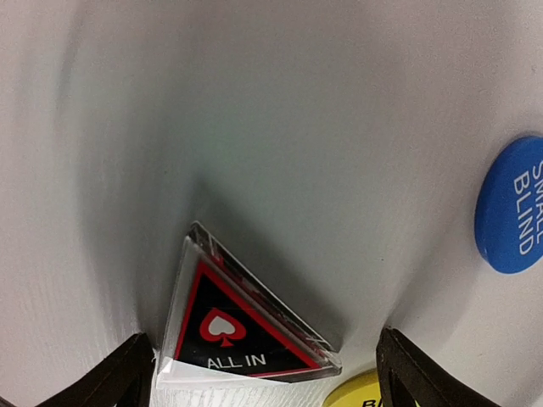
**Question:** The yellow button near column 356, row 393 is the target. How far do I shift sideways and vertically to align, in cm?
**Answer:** Right: 3.8 cm, down: 2.5 cm.

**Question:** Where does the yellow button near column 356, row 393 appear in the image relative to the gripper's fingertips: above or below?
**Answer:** Below.

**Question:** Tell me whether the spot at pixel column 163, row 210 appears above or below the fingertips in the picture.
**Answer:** Above.

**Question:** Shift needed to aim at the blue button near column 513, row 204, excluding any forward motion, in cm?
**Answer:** Right: 8.3 cm, up: 5.6 cm.

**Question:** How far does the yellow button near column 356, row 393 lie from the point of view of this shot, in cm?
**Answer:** Around 9.8 cm.

